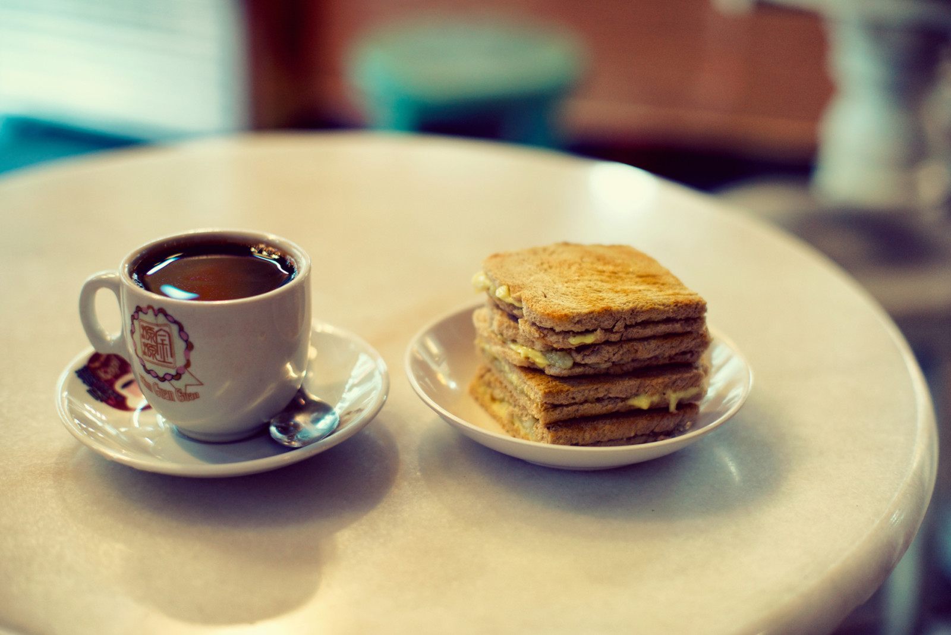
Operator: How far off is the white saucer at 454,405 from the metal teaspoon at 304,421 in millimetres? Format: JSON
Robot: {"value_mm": 72}
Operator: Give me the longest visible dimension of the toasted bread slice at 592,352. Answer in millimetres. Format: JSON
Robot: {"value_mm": 93}
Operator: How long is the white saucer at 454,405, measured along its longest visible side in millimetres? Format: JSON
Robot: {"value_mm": 143}
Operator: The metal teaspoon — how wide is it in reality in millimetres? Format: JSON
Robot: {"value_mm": 29}
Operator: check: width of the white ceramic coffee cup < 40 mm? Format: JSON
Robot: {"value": false}
